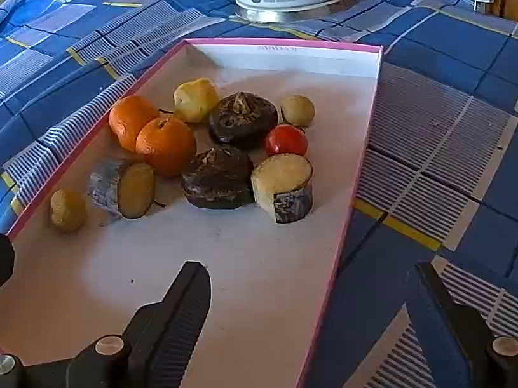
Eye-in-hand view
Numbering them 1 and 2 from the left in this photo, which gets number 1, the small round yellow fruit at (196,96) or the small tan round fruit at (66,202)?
the small tan round fruit
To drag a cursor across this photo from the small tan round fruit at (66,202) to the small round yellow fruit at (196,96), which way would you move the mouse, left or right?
right
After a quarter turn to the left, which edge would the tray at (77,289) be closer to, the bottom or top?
bottom
